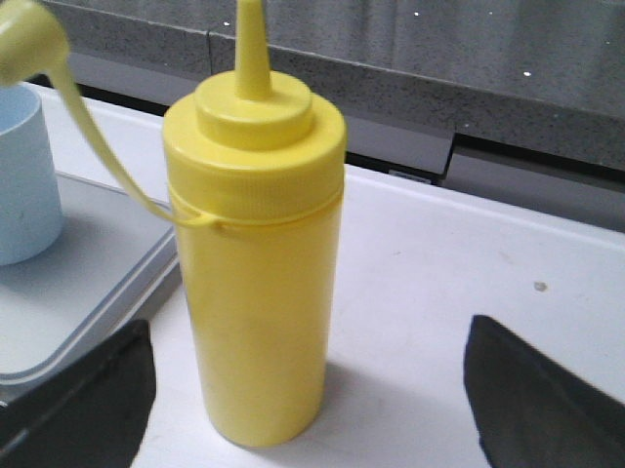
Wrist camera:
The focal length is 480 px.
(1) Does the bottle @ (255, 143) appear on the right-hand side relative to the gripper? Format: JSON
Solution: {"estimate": false}
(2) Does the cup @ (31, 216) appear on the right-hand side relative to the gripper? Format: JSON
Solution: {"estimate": false}
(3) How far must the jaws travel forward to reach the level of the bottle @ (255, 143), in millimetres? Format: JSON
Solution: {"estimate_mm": 42}
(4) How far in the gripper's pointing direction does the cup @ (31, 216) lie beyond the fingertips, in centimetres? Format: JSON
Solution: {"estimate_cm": 14.2}
